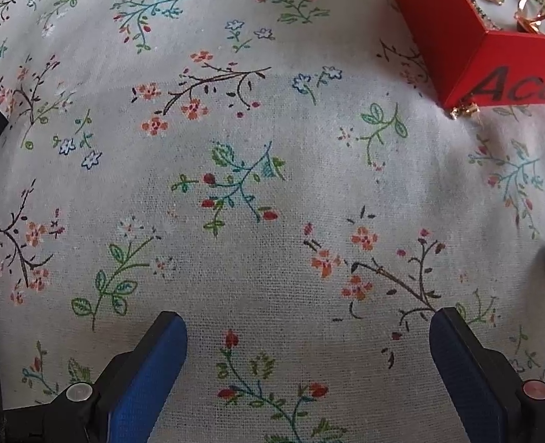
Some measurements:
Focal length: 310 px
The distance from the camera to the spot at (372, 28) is one hundred eighty-one millimetres.
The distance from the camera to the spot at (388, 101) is one hundred sixty-five millimetres.
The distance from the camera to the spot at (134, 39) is one hundred seventy-eight millimetres.
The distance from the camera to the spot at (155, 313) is one hundred thirty-one millimetres.
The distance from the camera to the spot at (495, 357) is seventy-nine millimetres.
